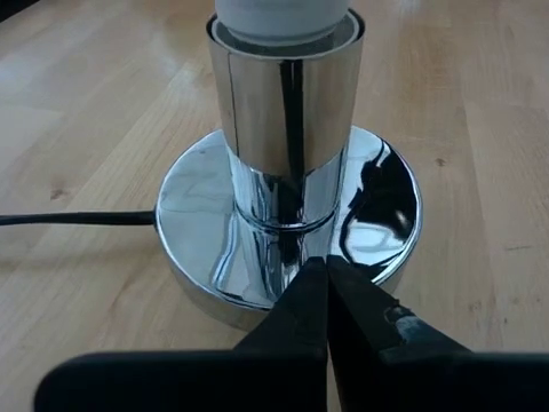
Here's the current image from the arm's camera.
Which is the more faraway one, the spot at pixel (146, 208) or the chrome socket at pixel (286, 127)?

The spot at pixel (146, 208)

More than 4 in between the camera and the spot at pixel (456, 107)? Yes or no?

Yes

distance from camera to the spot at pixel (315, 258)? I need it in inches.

4.1 in

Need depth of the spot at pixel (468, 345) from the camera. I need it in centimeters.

12.0 cm

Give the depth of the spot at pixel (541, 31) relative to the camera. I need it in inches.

10.8 in

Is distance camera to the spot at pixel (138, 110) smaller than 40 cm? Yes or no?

Yes

